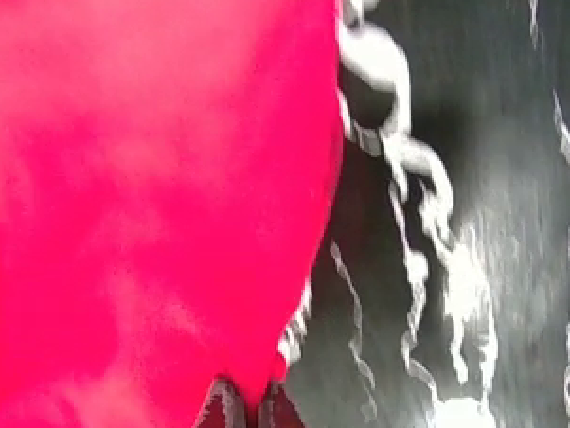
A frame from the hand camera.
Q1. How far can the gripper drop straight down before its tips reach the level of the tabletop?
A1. Approx. 4.5 inches.

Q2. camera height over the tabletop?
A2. Approx. 10.1 inches.

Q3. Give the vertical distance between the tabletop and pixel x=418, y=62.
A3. Approx. 0.0 inches.

